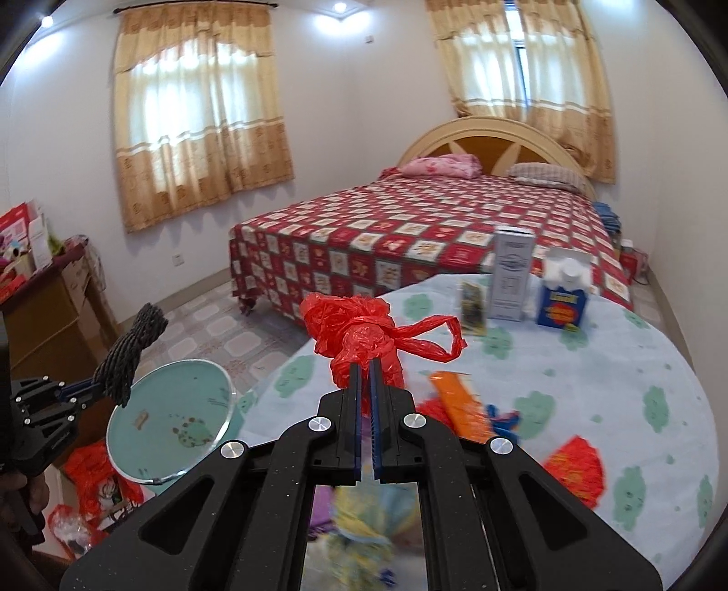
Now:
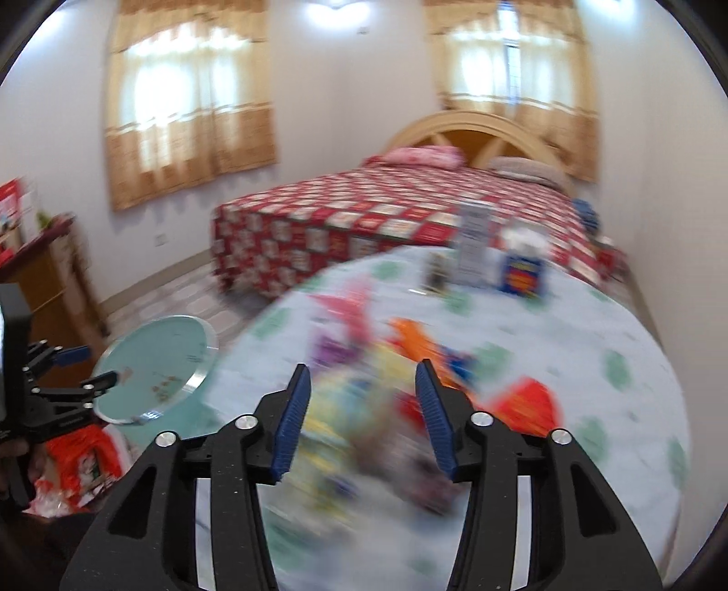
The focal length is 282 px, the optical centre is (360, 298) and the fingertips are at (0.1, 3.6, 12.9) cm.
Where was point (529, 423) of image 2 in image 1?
[576, 488]
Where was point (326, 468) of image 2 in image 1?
[364, 563]
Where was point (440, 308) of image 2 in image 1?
[477, 350]
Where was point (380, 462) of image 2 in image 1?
[419, 541]
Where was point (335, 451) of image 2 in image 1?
[373, 548]
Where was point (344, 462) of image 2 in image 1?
[382, 557]
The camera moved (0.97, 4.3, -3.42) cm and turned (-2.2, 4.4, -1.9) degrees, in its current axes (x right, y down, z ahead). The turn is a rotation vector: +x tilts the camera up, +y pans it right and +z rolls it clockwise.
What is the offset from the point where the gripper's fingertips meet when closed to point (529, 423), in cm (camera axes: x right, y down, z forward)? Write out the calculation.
Match in image 1: (576, 488)
Lens distortion: too large to triangulate
Estimated depth ≈ 17.4 cm
Right of the camera ≈ 13.2 cm
Down from the camera ≈ 9.8 cm
From the fingertips = (right, down, depth) − fingertips = (13.2, 9.8, 17.4) − (0.1, 3.6, 12.9) = (13.1, 6.2, 4.5) cm
If I closed now, would that point be between the fingertips? no
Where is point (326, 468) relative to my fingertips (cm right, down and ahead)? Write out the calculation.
Match in image 1: (364, 563)
Lens distortion: too large to triangulate
Estimated depth ≈ 14.0 cm
Right of the camera ≈ -1.9 cm
Down from the camera ≈ 9.8 cm
From the fingertips = (right, down, depth) − fingertips = (-1.9, 9.8, 14.0) − (0.1, 3.6, 12.9) = (-2.0, 6.2, 1.1) cm
If I closed now, would that point be between the fingertips? no
